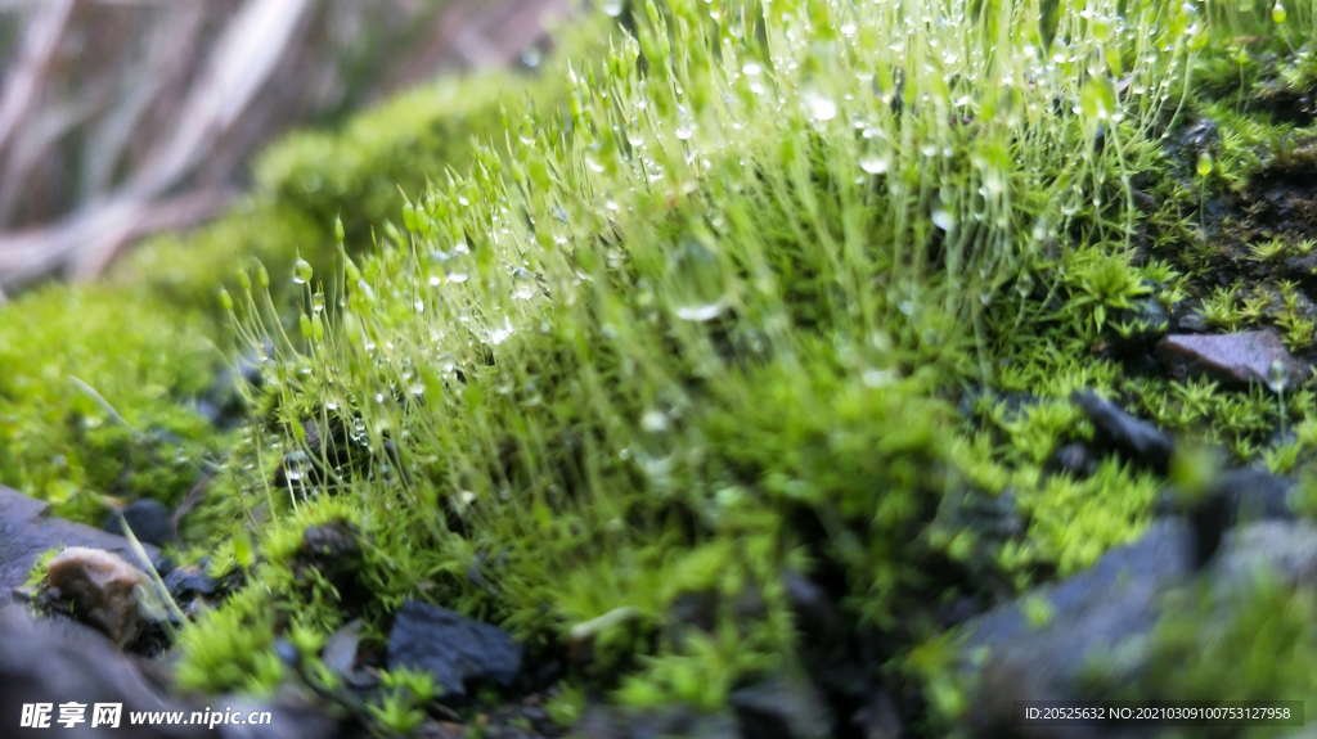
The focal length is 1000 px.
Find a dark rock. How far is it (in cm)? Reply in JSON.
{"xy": [1071, 627], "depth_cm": 4.7}
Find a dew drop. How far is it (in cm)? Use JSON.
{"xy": [696, 283], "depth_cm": 5.8}
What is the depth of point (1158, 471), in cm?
5.6
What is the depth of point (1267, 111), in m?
0.074
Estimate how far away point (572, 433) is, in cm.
6.1
